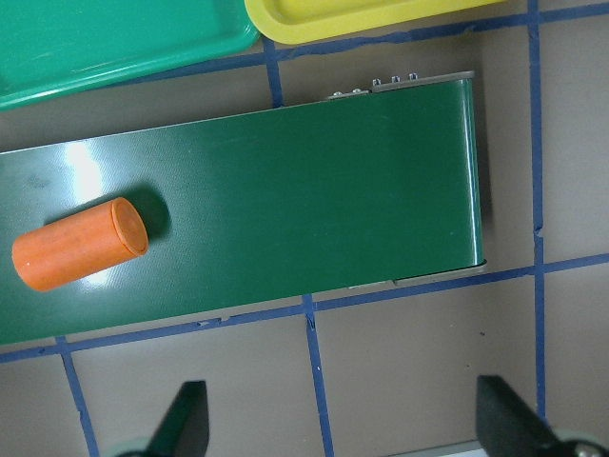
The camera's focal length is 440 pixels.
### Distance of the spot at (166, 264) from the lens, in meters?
~0.352 m.

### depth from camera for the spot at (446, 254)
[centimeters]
~36.1 cm.

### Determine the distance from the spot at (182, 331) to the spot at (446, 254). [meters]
~0.262 m.

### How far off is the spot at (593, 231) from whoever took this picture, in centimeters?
~44.3 cm.

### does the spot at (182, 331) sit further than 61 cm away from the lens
Nope.

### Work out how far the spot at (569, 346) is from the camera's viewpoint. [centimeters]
~47.3 cm.

